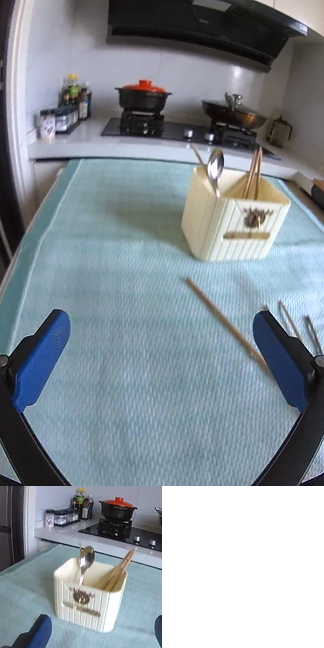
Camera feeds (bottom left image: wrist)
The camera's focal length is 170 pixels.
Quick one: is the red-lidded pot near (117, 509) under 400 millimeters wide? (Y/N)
Y
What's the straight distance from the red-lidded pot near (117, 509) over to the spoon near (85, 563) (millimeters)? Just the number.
632
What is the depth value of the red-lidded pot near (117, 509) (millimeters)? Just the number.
953
